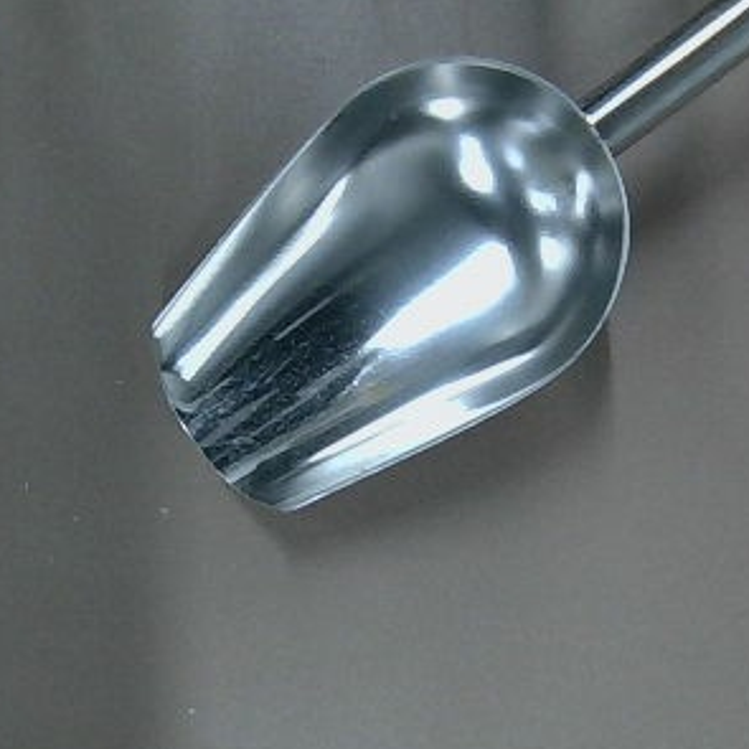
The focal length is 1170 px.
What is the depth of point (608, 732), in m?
0.37
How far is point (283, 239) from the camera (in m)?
0.34
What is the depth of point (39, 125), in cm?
36.7
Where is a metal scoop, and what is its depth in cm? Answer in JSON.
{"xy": [404, 280], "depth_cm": 34.6}
